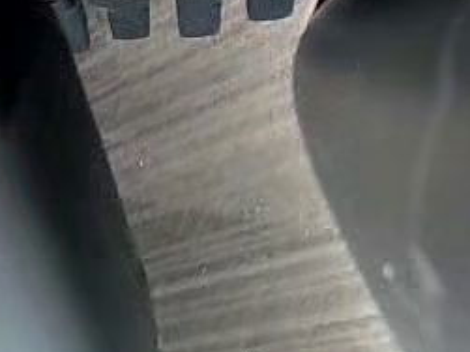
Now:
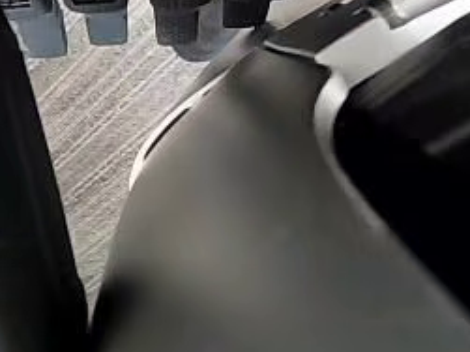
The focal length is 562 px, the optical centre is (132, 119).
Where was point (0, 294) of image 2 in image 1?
on the gripper
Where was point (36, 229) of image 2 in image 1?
on the gripper
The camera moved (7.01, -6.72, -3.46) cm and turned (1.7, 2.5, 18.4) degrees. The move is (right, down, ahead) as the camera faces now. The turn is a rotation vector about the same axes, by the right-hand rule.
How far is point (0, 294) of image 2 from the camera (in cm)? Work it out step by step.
In image 1: it moves with the camera, so can't triangulate
Depth by eye ≈ 5.5 cm
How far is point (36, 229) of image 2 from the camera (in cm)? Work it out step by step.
In image 1: it moves with the camera, so can't triangulate
Depth by eye ≈ 6.3 cm
